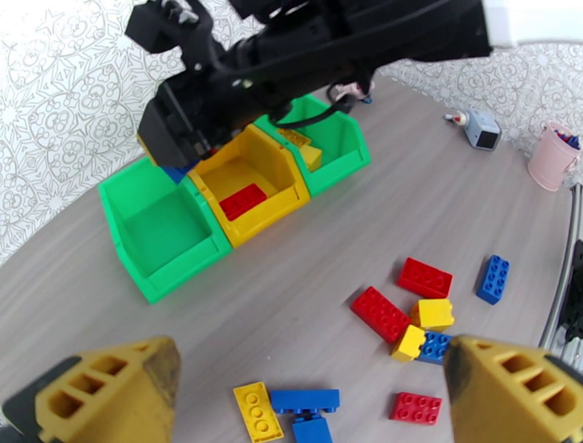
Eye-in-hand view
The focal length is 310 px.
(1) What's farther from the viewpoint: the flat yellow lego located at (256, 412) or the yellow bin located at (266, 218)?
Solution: The yellow bin.
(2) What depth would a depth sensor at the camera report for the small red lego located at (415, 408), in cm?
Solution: About 23.9 cm.
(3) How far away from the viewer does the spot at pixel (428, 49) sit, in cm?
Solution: About 12.3 cm.
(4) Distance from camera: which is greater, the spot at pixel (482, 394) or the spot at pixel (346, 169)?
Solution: The spot at pixel (346, 169).
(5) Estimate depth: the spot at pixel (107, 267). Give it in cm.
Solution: About 35.4 cm.
